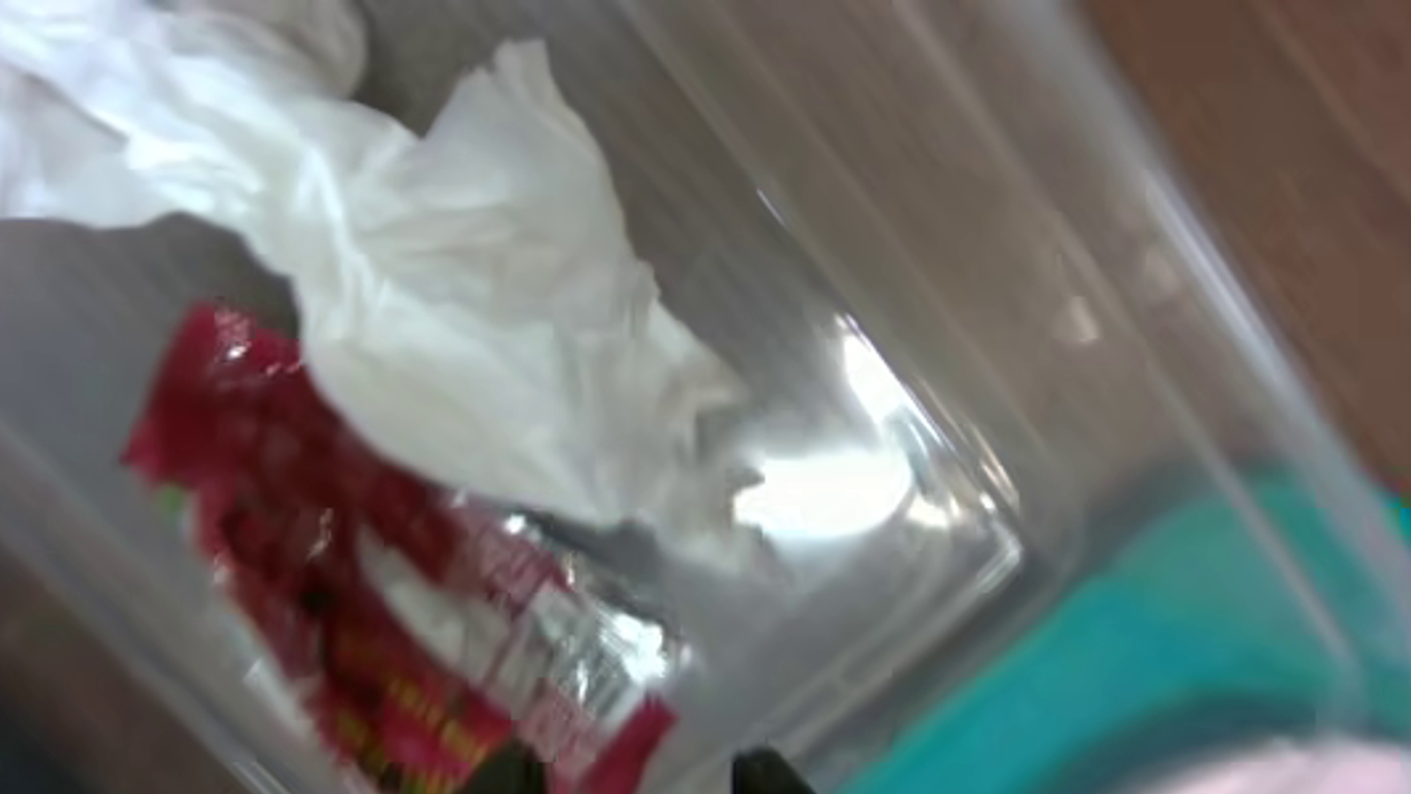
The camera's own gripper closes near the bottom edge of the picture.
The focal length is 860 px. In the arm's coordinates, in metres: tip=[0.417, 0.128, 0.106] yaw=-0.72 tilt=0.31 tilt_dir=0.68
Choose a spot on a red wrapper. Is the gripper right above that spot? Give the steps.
Red wrapper: pixel (364, 636)
Going straight down, the gripper lands at: (612, 560)
Gap right in the image ≈ -0.053 m
Gap up in the image ≈ -0.012 m
Image right, in the arm's axes = (cos(yaw), sin(yaw)) = (cos(-0.72), sin(-0.72)) = (0.752, -0.659)
Image up, in the arm's axes = (-sin(yaw), cos(yaw)) = (0.659, 0.752)
Move = gap right * image right + gap up * image up = -0.053 * (0.752, -0.659) + (-0.012) * (0.659, 0.752) = (-0.048, 0.026) m
Goal = tip + move = (0.417, 0.128) + (-0.048, 0.026) = (0.369, 0.154) m
Length of the move = sqrt((-0.048)^2 + 0.026^2) = 0.055 m
Lined up (within 0.02 m)? 0.055 >= 0.02, so no
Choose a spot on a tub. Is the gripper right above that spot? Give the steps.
Tub: pixel (1062, 316)
Going straight down, the gripper lands at: (612, 560)
Gap right in the image ≈ 0.105 m
Gap up in the image ≈ 0.056 m
Image right, in the arm's axes = (cos(yaw), sin(yaw)) = (cos(-0.72), sin(-0.72)) = (0.752, -0.659)
Image up, in the arm's axes = (-sin(yaw), cos(yaw)) = (0.659, 0.752)
Move = gap right * image right + gap up * image up = 0.105 * (0.752, -0.659) + 0.056 * (0.659, 0.752) = (0.116, -0.027) m
Goal = tip + move = (0.417, 0.128) + (0.116, -0.027) = (0.533, 0.101) m
Length of the move = sqrt(0.116^2 + (-0.027)^2) = 0.119 m
Lined up (within 0.02 m)? 0.119 >= 0.02, so no
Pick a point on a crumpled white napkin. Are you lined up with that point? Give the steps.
Crumpled white napkin: pixel (477, 316)
Going straight down, the gripper lands at: (612, 560)
Gap right in the image ≈ -0.027 m
Gap up in the image ≈ 0.053 m
Image right, in the arm's axes = (cos(yaw), sin(yaw)) = (cos(-0.72), sin(-0.72)) = (0.752, -0.659)
Image up, in the arm's axes = (-sin(yaw), cos(yaw)) = (0.659, 0.752)
Move = gap right * image right + gap up * image up = -0.027 * (0.752, -0.659) + 0.053 * (0.659, 0.752) = (0.015, 0.058) m
Goal = tip + move = (0.417, 0.128) + (0.015, 0.058) = (0.432, 0.186) m
Length of the move = sqrt(0.015^2 + 0.058^2) = 0.060 m
Lined up (within 0.02 m)? 0.060 >= 0.02, so no
